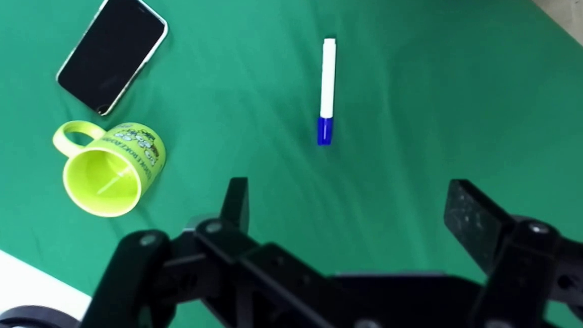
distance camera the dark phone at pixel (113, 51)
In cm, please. approx. 44.4 cm
